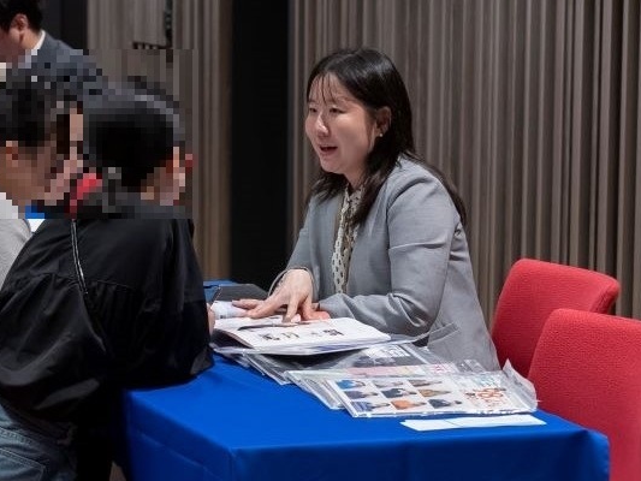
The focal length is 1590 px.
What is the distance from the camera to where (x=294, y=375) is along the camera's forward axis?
2.40 meters

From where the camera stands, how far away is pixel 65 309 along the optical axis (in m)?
2.21

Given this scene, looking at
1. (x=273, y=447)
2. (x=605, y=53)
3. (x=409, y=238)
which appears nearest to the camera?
(x=273, y=447)

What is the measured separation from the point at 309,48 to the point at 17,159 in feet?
11.8

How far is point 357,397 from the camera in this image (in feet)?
7.42

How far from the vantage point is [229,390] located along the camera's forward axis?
7.68 feet

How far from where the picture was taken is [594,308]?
10.2 feet

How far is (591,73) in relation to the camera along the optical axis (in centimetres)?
442

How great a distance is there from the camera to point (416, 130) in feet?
17.1

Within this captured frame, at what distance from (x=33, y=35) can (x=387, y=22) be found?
1.29 metres

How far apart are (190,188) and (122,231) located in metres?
0.11

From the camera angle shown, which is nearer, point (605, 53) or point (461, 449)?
point (461, 449)

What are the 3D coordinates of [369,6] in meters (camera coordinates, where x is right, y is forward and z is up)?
(0.17, 5.39, 0.79)

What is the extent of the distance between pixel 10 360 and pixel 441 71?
9.88 ft

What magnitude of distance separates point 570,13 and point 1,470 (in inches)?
106

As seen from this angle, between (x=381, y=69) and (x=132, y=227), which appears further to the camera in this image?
(x=381, y=69)

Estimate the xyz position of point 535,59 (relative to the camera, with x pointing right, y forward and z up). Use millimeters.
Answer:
(616, 4618, 519)

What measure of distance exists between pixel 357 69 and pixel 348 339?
25.9 inches

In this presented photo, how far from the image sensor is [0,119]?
2.23 meters

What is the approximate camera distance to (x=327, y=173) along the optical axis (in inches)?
129

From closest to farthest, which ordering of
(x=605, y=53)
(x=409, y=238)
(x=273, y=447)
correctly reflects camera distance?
(x=273, y=447) < (x=409, y=238) < (x=605, y=53)

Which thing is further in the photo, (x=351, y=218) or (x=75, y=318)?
(x=351, y=218)

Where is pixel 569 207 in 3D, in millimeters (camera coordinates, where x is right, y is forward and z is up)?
(698, 4525, 93)
